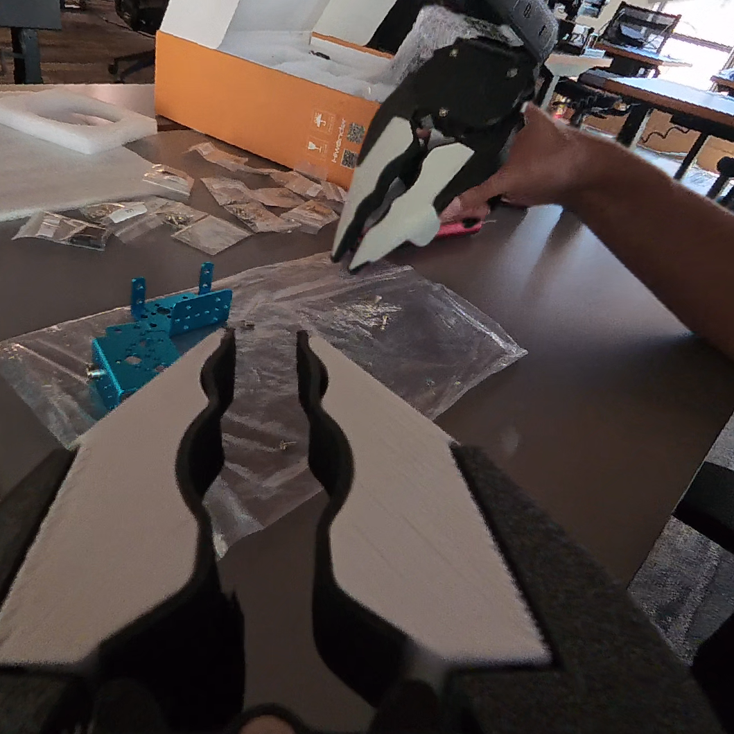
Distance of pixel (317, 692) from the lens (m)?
0.19 metres
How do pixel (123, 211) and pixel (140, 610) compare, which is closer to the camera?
Pixel (140, 610)
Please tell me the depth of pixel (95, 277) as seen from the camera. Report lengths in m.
0.34 metres
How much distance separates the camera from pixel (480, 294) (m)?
0.47 metres
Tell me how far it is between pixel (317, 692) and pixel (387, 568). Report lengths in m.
0.14 metres
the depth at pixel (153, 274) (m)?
0.37 metres
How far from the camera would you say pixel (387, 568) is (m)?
0.07 metres
